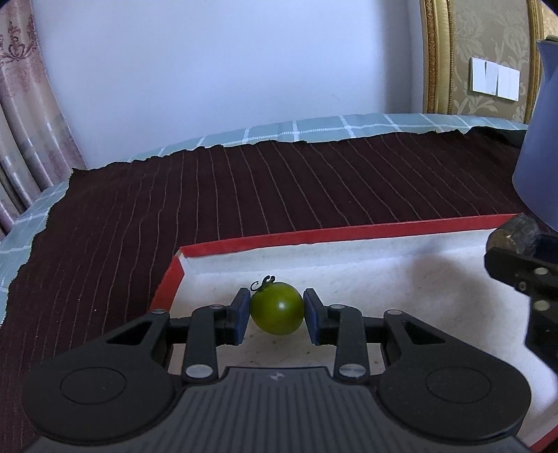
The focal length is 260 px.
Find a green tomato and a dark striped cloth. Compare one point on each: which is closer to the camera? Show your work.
Green tomato: pixel (276, 304), depth ~ 13.1 cm
Dark striped cloth: pixel (99, 260), depth ~ 25.8 cm
Depths: 13.1 < 25.8
Closer: green tomato
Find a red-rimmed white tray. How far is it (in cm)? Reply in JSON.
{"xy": [425, 269], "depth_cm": 18.4}
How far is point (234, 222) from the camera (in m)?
0.27
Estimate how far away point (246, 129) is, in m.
0.47
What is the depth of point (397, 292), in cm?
17.6
